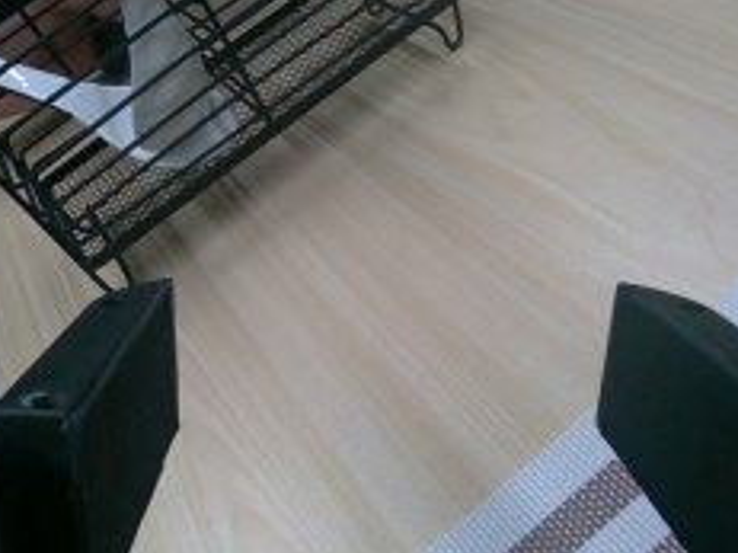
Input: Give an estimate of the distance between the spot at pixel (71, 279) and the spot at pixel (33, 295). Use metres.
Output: 0.023 m
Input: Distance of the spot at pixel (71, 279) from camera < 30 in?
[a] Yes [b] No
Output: [a]
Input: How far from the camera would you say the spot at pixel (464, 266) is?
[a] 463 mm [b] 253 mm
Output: [b]
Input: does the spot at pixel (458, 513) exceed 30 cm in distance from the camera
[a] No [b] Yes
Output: [a]
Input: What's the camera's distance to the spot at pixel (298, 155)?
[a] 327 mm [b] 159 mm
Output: [a]
